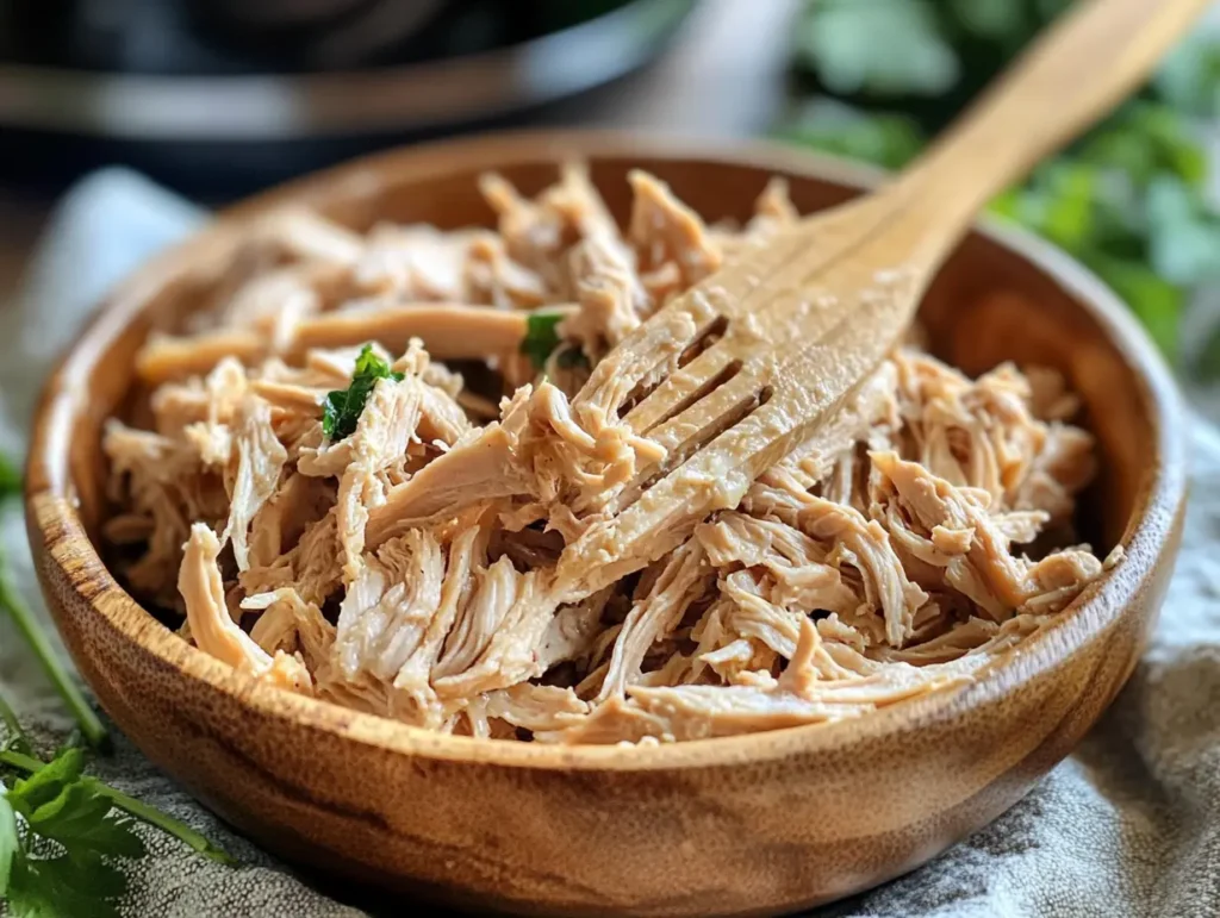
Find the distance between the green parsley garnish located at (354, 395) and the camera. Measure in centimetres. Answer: 34.1
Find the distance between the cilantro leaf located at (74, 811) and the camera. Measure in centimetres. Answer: 32.8
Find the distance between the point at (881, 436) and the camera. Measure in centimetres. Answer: 36.1
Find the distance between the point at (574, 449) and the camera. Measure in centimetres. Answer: 32.3
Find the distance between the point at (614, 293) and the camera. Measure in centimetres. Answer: 36.0
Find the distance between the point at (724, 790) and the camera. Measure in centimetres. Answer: 30.0
